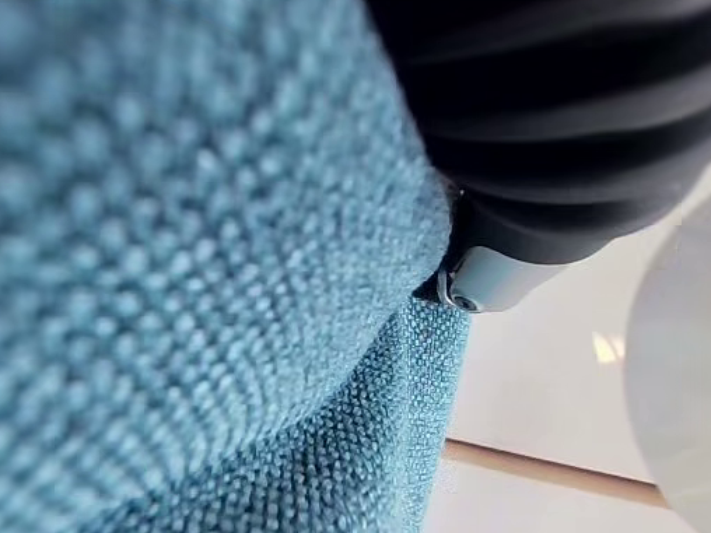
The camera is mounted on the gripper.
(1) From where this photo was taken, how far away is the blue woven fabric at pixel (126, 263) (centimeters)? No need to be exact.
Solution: roughly 4 cm
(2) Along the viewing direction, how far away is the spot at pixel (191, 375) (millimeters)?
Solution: roughly 57 mm
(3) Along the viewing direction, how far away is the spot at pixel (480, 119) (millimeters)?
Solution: roughly 63 mm
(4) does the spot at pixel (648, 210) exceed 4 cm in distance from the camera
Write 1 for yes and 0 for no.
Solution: 1
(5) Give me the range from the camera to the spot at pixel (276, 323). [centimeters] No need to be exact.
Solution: roughly 7 cm
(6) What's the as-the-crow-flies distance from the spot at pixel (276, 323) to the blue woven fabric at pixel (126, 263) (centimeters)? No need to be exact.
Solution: roughly 3 cm
